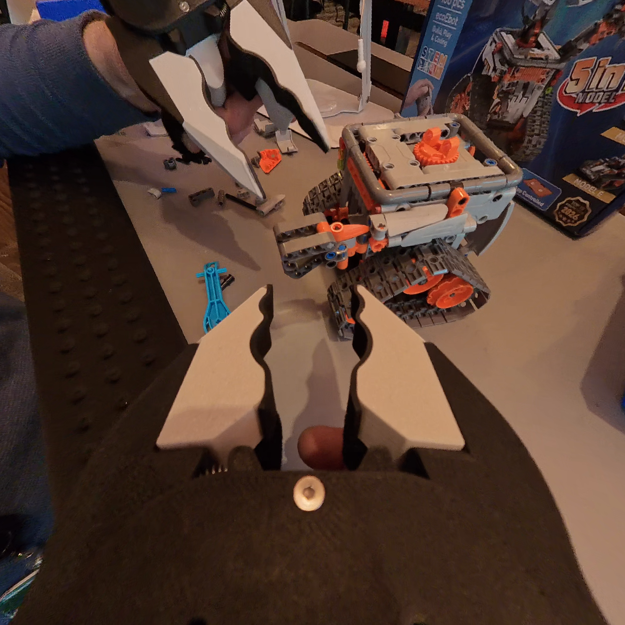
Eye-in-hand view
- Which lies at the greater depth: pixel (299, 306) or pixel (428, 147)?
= pixel (299, 306)
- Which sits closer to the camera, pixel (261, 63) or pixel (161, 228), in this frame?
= pixel (261, 63)
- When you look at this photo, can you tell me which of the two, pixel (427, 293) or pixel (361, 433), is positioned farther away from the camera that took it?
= pixel (427, 293)
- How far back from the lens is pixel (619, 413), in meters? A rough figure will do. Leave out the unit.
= 0.20
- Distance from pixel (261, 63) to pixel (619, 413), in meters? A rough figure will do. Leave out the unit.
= 0.36
